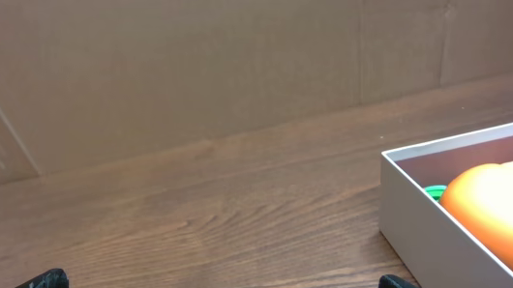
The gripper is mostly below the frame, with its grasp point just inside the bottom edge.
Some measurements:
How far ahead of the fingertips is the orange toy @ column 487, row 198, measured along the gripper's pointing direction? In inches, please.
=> 4.4
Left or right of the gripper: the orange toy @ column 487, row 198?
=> right
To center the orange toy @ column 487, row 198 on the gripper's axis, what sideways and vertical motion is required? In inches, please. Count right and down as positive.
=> [7.0, 1.4]
